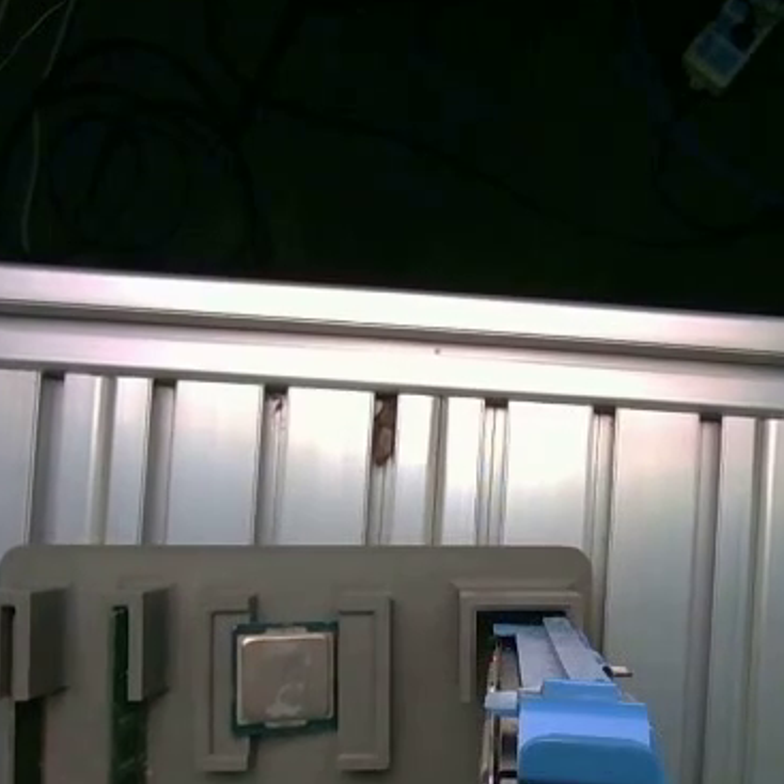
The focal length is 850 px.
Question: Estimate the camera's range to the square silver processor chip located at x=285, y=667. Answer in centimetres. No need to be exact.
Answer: 29 cm

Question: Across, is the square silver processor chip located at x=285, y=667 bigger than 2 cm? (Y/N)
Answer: Y

